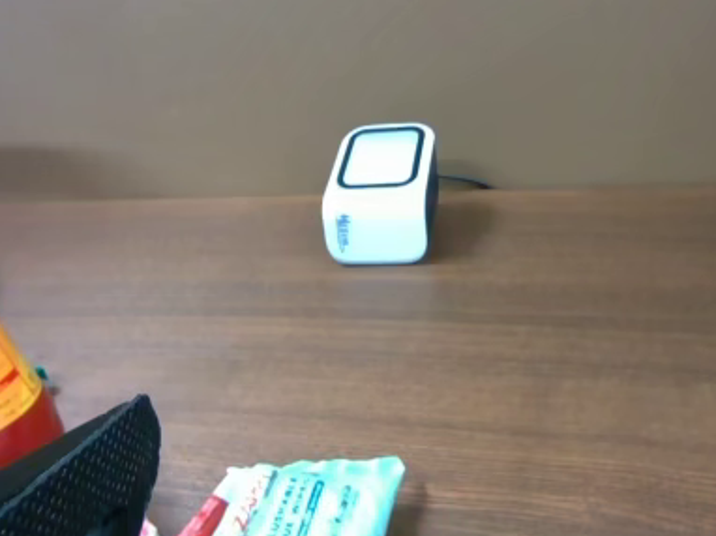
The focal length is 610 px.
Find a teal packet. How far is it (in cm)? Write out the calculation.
Position in the image: (313, 503)
Opposite edges: (229, 503), (392, 503)
Apparent span = 392 - 229 = 163 px
Physical span ~ 7.3 cm
Depth = focal length * physical span / apparent span = 610 * 7.3 / 163 = 27.3 cm
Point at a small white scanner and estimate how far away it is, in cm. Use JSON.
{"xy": [379, 193], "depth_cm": 50.8}
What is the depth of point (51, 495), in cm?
7.0
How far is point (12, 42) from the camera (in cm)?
66.7
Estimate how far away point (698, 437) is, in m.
0.321
